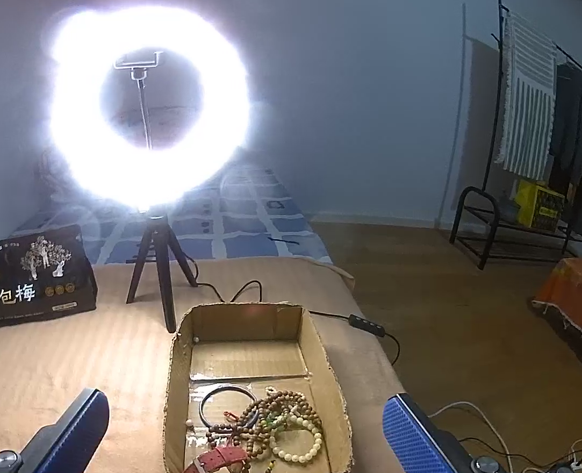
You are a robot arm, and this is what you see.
Q: Looking at this photo, would you say pixel (66, 193) is nearer to the camera than pixel (487, 380)? Write 1 for yes and 0 for no.
A: 0
Q: From where this photo was taken, how far away is pixel (52, 183)? I need it in cm.
A: around 104.5 centimetres
Q: which one is more distant pixel (39, 69) or pixel (192, 302)
A: pixel (39, 69)
Q: pixel (372, 386) or pixel (339, 59) nearer to camera
A: pixel (372, 386)
Q: How far would I have to move to get from pixel (39, 69) to pixel (52, 183) in a straight line? I need it in cm.
A: around 52.9 centimetres
